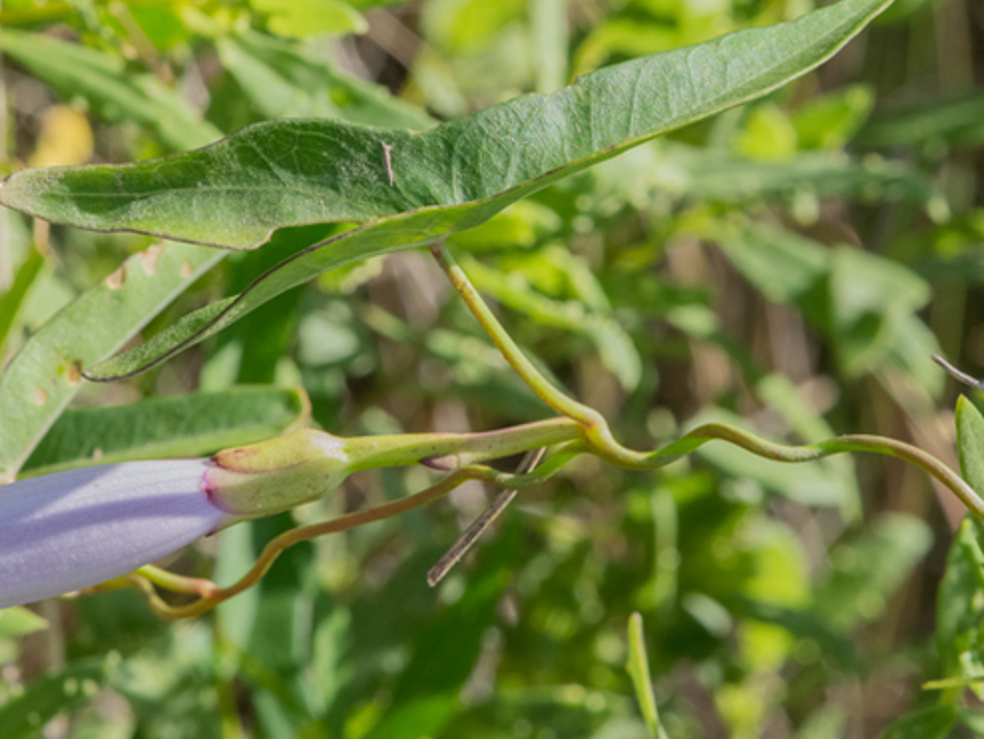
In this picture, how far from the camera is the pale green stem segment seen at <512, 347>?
0.143 meters
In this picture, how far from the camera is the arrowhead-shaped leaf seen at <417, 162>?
0.139 meters
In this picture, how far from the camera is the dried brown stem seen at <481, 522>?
0.149 meters
